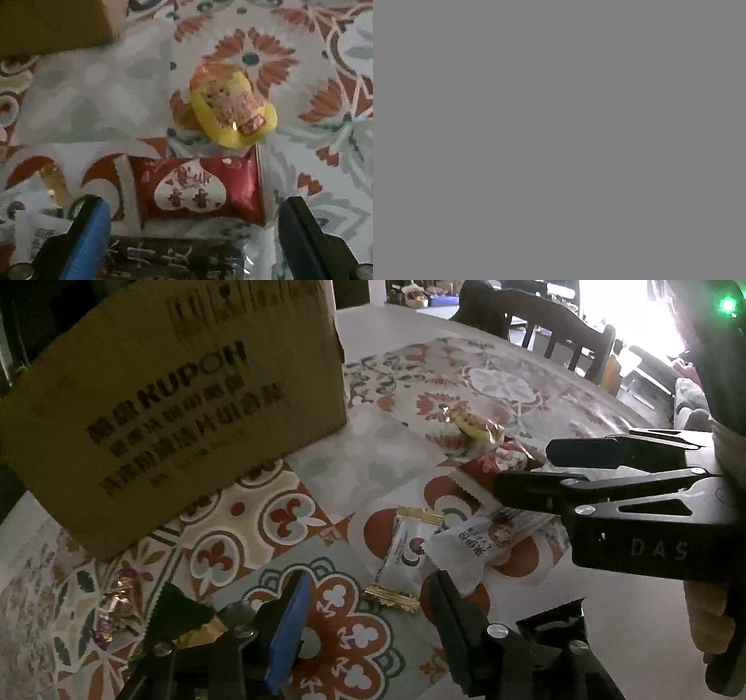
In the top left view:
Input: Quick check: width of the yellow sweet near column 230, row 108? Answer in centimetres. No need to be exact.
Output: 4 centimetres.
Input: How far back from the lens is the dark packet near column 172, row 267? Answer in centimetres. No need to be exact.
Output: 12 centimetres.
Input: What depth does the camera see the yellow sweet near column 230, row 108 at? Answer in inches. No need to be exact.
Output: 6 inches.
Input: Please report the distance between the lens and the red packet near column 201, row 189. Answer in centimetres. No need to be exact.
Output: 13 centimetres.
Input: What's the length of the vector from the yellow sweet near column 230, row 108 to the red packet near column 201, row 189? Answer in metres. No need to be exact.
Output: 0.04 metres.
